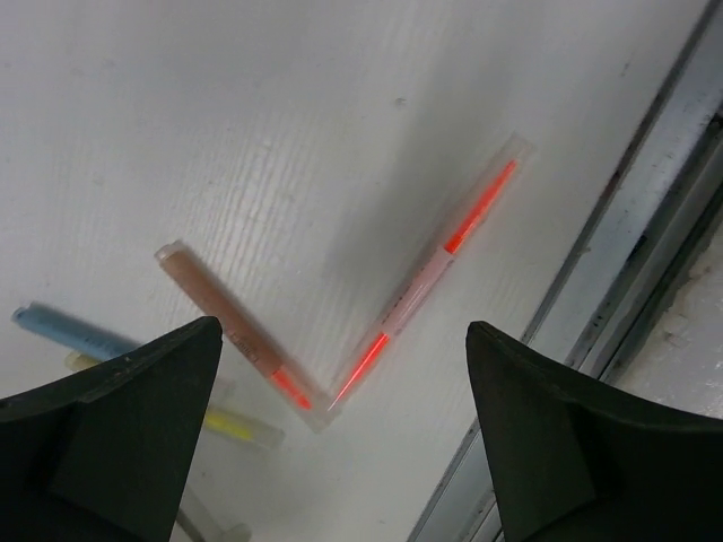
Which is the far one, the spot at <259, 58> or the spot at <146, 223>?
the spot at <146, 223>
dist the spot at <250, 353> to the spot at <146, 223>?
3.2 inches
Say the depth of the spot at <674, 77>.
6.6 inches
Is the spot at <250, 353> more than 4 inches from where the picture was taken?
yes
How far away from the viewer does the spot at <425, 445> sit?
9.0 inches
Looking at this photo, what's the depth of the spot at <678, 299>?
7.5 inches
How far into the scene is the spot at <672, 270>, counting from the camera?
7.6 inches
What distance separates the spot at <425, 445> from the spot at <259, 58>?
7.8 inches
